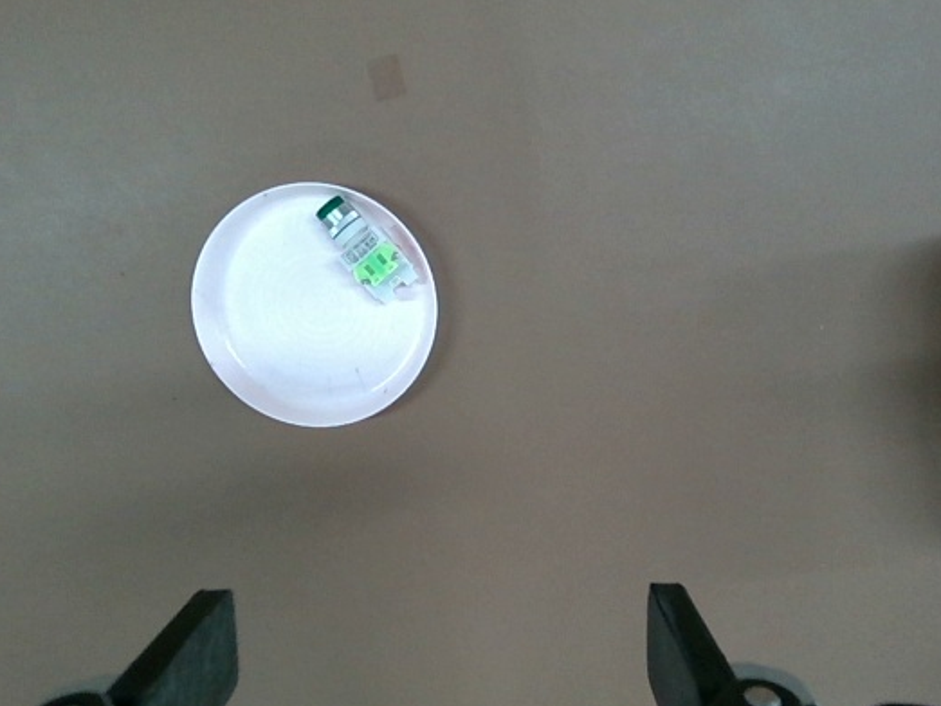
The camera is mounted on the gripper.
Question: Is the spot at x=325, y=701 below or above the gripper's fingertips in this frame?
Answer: Below.

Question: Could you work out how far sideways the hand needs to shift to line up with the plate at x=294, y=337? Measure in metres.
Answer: Left by 0.143 m.

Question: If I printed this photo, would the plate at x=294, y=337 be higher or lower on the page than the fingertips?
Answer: Higher.

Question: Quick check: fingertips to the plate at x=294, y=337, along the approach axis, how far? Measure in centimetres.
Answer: About 38.4 cm.

